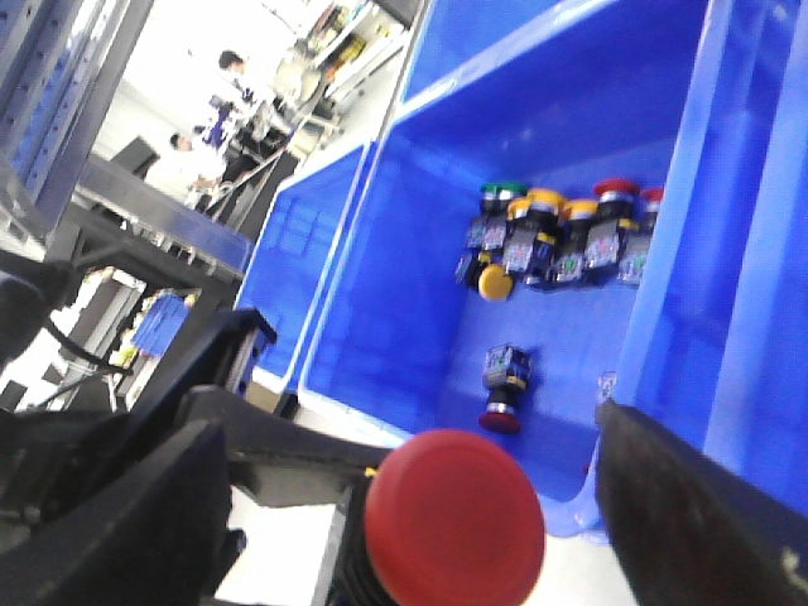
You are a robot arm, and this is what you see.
<question>The blue crate seen at column 604, row 89 closer than 0.98 m to the fingertips?</question>
<answer>Yes</answer>
<question>what's the in-plane offset to the dark red domed button seen at column 452, row 511 from the tool tip's line
Report lengths in m.</question>
<answer>0.007 m right; 0.013 m down</answer>
<question>From the camera, how far is the dark red domed button seen at column 452, row 511 in m?</question>
<answer>0.123 m</answer>
